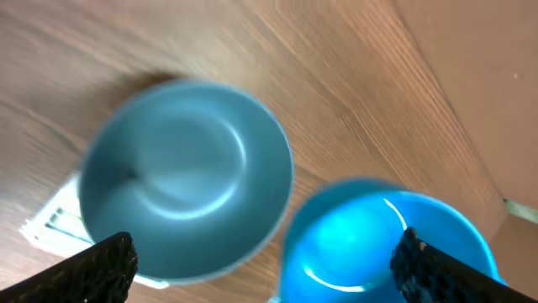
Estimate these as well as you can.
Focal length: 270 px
Query: How much distance separates the camera from the bowl at (x=187, y=169)?
Result: 28 cm
Query: I need to line up with the blue scoop at (x=350, y=223). How far sideways?
Result: right by 4 cm
Query: Estimate how much forward motion is left before the fingertips draw level with the blue scoop at (x=350, y=223).
Result: 4 cm
Query: sideways offset the bowl at (x=187, y=169) vs gripper
Result: left by 8 cm
